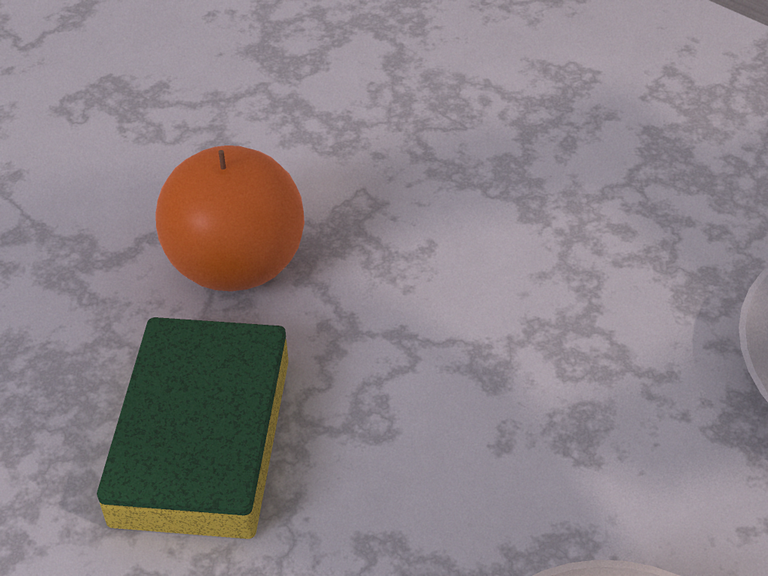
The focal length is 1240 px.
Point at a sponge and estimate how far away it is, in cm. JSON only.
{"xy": [196, 429], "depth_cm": 53.5}
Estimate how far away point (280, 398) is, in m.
0.57
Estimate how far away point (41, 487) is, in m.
0.55
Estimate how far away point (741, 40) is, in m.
0.76
